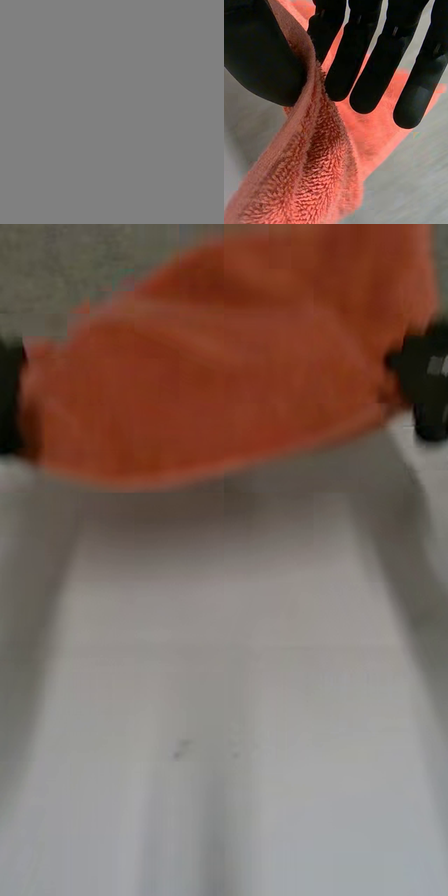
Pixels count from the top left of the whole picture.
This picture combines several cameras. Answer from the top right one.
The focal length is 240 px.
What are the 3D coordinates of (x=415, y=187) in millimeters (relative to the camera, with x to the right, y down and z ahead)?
(164, 156, 490)

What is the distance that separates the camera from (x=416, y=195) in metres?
0.487

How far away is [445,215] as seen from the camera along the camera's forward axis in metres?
0.469

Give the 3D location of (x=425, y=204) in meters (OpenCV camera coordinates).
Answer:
(0.181, 0.187, 0.480)

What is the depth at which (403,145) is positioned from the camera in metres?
0.507

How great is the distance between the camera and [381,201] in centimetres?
49.6

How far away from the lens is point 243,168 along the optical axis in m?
0.505

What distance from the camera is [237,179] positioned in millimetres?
458

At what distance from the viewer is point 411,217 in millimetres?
480

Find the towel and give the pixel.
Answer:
[305,189]

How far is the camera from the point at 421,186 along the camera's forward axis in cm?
48.9

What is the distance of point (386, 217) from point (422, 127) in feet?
0.660
